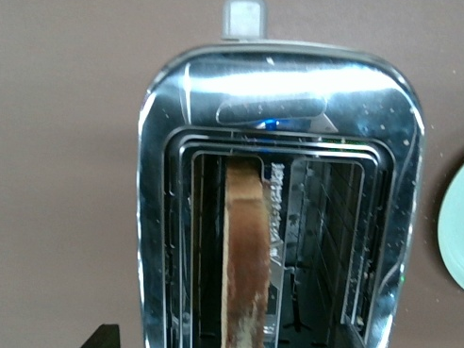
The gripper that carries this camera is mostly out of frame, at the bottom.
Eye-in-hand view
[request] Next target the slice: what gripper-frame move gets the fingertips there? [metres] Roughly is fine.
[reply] Should be 0.01 m to the right, 0.03 m up and 0.01 m back.
